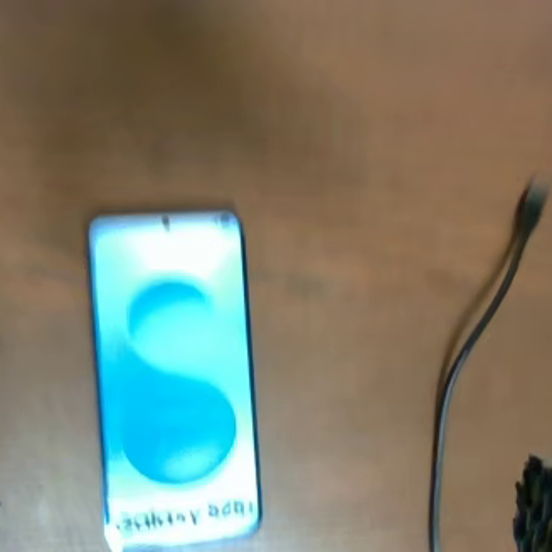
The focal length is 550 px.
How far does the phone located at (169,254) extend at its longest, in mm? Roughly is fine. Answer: I'd put the phone located at (169,254) at 161 mm.
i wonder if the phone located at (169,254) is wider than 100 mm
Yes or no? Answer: No.
